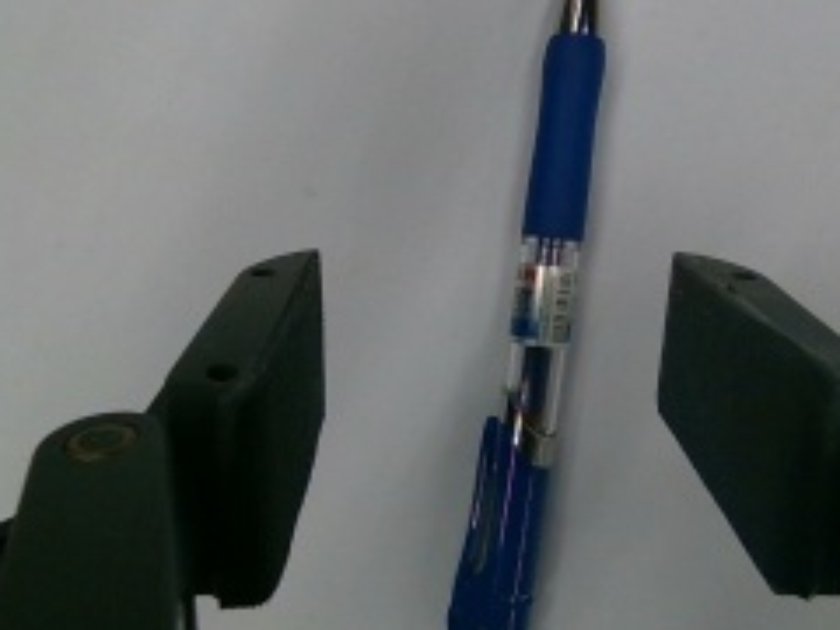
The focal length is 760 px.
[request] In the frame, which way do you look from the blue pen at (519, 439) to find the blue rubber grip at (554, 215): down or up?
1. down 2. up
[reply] 2
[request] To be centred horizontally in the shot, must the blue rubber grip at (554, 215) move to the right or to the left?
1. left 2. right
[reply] 1
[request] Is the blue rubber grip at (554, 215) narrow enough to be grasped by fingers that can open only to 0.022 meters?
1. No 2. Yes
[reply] 2
